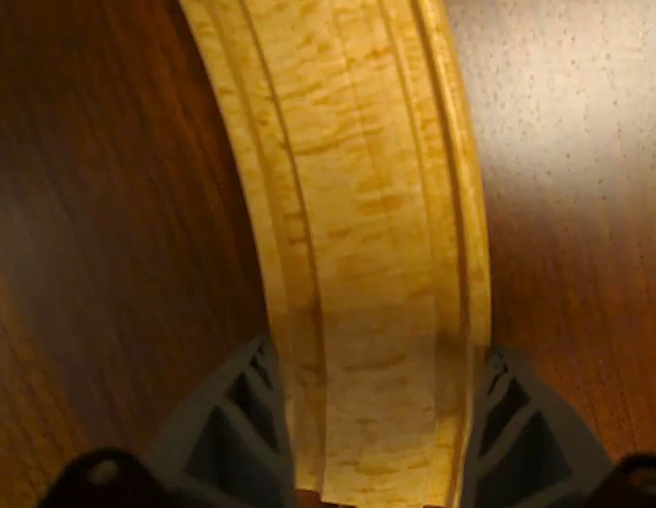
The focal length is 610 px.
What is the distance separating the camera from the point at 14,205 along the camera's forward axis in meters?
0.12

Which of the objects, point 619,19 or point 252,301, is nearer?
point 619,19

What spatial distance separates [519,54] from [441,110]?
0.87 inches

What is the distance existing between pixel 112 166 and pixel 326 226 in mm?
44

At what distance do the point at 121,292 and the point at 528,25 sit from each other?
94mm

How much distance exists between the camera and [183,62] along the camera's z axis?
0.355 ft

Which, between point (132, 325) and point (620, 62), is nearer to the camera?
point (620, 62)

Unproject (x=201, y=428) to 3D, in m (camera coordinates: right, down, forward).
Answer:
(-0.018, 0.025, 0.089)

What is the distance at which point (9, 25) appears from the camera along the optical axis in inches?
4.26

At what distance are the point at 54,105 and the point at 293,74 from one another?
50mm

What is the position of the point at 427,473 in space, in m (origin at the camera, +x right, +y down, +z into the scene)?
(0.019, 0.043, 0.118)

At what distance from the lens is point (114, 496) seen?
7.5cm

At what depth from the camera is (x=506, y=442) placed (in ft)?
0.29

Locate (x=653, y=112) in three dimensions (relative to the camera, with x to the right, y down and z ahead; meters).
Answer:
(0.060, -0.026, 0.105)

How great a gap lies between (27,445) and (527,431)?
11.1cm

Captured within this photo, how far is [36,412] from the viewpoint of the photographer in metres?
0.14

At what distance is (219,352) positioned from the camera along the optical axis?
12.7 centimetres

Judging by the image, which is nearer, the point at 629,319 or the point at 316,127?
the point at 316,127

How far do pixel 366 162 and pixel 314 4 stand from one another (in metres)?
0.03

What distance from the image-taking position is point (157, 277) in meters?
0.12

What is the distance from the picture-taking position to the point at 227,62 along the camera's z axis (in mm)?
96
